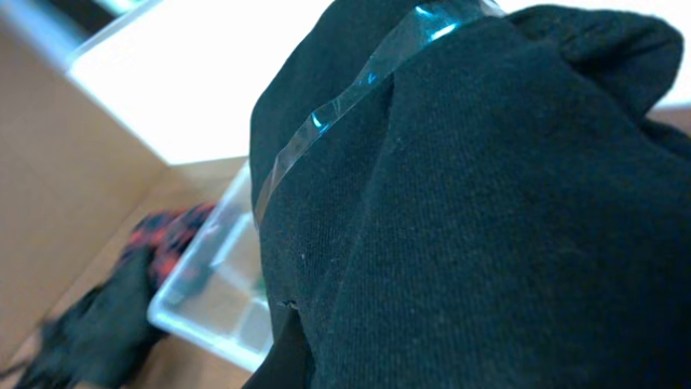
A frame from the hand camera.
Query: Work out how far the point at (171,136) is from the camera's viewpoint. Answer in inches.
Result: Depth: 38.2 inches.
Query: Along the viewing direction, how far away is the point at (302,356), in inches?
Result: Roughly 2.4 inches from the viewpoint.
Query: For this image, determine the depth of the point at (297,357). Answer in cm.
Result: 6.1 centimeters or so.
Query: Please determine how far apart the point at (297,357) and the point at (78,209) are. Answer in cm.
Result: I'd say 109.4 centimeters.
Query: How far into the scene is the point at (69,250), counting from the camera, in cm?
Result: Around 89.6 centimeters.
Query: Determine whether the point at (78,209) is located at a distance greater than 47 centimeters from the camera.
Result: Yes
